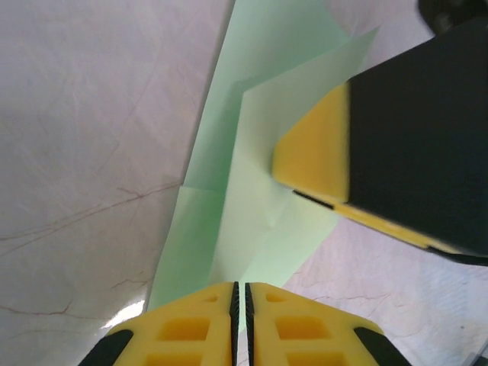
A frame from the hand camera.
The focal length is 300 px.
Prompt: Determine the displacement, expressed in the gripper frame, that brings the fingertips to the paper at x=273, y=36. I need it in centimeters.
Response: 1.4 cm to the right / 7.3 cm up / 7.2 cm forward

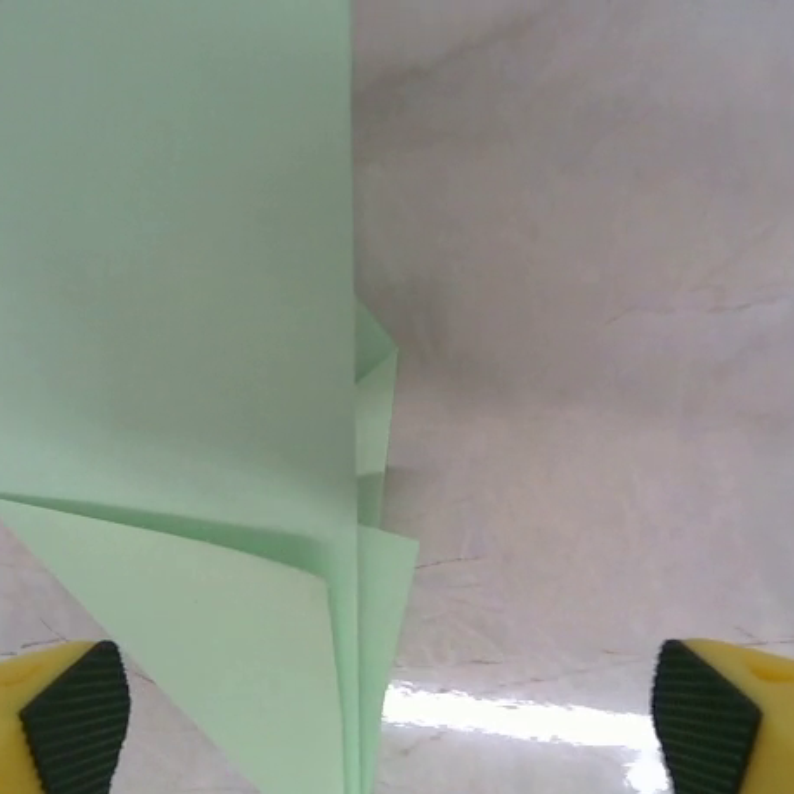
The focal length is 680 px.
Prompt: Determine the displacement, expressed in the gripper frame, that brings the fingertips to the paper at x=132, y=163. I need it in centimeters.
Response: 5.1 cm to the left / 5.9 cm up / 7.8 cm forward

